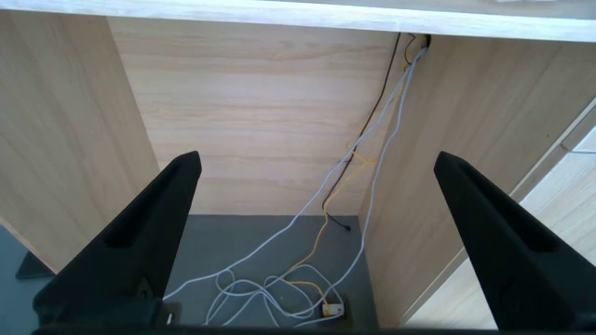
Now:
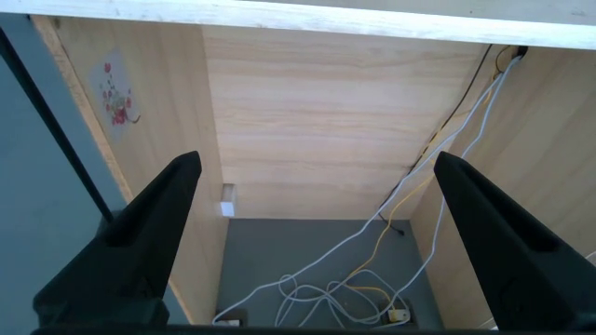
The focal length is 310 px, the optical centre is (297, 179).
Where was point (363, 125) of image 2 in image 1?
[289, 118]
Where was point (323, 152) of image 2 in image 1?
[255, 145]
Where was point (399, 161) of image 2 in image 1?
[334, 155]
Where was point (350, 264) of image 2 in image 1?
[291, 258]
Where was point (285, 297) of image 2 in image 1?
[220, 291]
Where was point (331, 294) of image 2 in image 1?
[267, 289]
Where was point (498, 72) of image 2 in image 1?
[407, 63]
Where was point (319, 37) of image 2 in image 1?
[225, 31]
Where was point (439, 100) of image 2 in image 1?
[359, 93]
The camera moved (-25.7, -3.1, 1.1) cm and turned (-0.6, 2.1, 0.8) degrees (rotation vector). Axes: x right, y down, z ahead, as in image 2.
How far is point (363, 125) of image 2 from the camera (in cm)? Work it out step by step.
In image 1: (289, 118)
Lens distortion: small
With the camera's turn undone = (289, 118) rotated by (0.6, -2.1, -0.8) degrees = (277, 115)
Disparity in x = 277 - 363 = -86 px
Pixels from centre = 277 - 297 = -20 px
Depth = (focal length * move right - pixels from centre * move ahead) / disparity = (310 * (-25.7) - (-20) * 1.1) / (-86) = (-7967 - (-22)) / (-86) = -7945 / (-86) = 92.4 cm
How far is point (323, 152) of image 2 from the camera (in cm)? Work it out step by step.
In image 1: (255, 145)
Lens distortion: small
With the camera's turn undone = (255, 145) rotated by (0.6, -2.1, -0.8) degrees = (243, 142)
Disparity in x = 243 - 323 = -80 px
Pixels from centre = 243 - 297 = -54 px
Depth = (focal length * move right - pixels from centre * move ahead) / disparity = (310 * (-25.7) - (-54) * 1.1) / (-80) = (-7967 - (-59.4)) / (-80) = -7907.6 / (-80) = 98.8 cm
